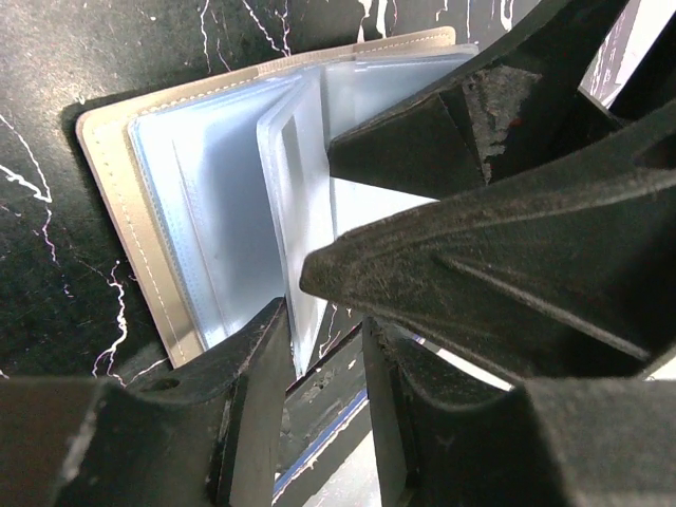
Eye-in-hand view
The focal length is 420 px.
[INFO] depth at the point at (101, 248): 11.9 cm.
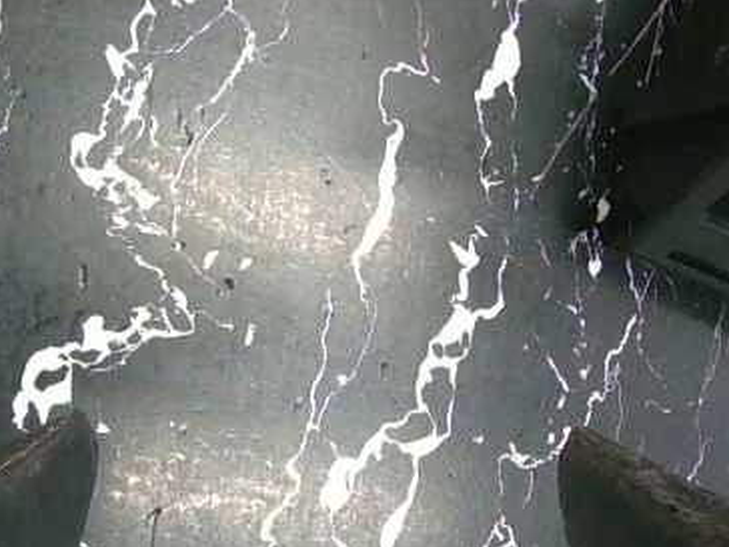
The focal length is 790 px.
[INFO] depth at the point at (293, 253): 26.9 cm.
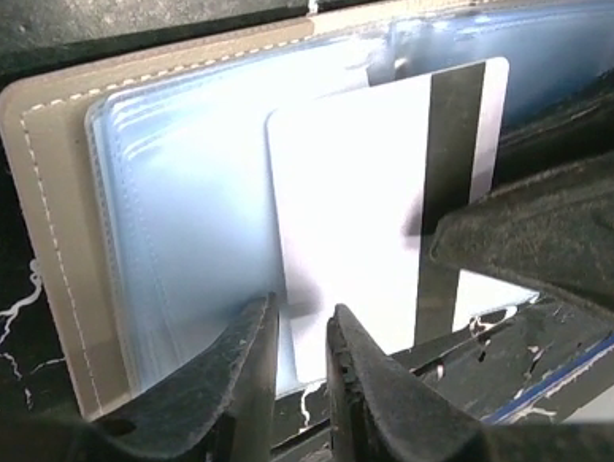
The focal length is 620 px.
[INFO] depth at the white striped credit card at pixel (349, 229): 14.2 cm.
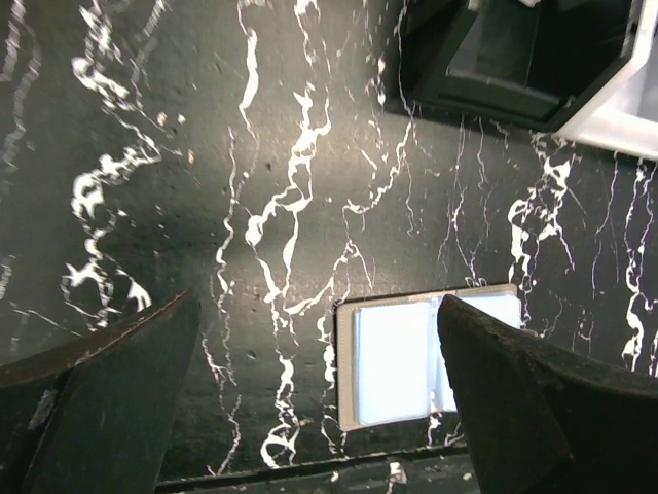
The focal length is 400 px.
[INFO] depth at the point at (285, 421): 30.6 cm.
